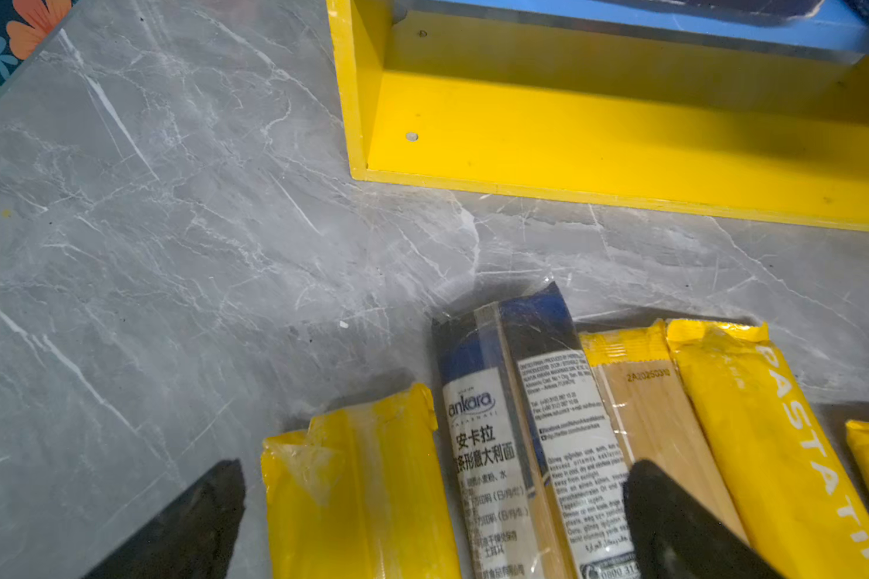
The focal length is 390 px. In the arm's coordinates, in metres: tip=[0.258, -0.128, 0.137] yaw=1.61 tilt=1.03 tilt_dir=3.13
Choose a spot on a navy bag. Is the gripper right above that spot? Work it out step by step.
Navy bag: at (505, 452)
Spot straight below the gripper: (413, 505)
Error right in the picture ≈ 0.043 m
Error up in the picture ≈ 0.019 m
Picture right, in the arm's axes = (cos(yaw), sin(yaw)) = (cos(1.61), sin(1.61)) = (-0.039, 0.999)
Picture up, in the arm's axes = (-sin(yaw), cos(yaw)) = (-0.999, -0.039)
Move = error right * picture right + error up * picture up = 0.043 * (-0.039, 0.999) + 0.019 * (-0.999, -0.039) = (-0.021, 0.042) m
New position = tip + move = (0.258, -0.128) + (-0.021, 0.042) = (0.237, -0.086) m
Distance to move = sqrt((-0.021)^2 + 0.042^2) = 0.047 m
Lined up (within 0.02 m)? 0.047 >= 0.02, so no
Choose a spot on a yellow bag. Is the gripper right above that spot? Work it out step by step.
Yellow bag: at (353, 482)
Spot straight below the gripper: (413, 505)
Error right in the picture ≈ -0.028 m
Error up in the picture ≈ 0.008 m
Picture right, in the arm's axes = (cos(yaw), sin(yaw)) = (cos(1.61), sin(1.61)) = (-0.039, 0.999)
Picture up, in the arm's axes = (-sin(yaw), cos(yaw)) = (-0.999, -0.039)
Move = error right * picture right + error up * picture up = -0.028 * (-0.039, 0.999) + 0.008 * (-0.999, -0.039) = (-0.007, -0.028) m
New position = tip + move = (0.258, -0.128) + (-0.007, -0.028) = (0.251, -0.156) m
Distance to move = sqrt((-0.007)^2 + (-0.028)^2) = 0.029 m
Lined up (within 0.02 m)? 0.029 >= 0.02, so no
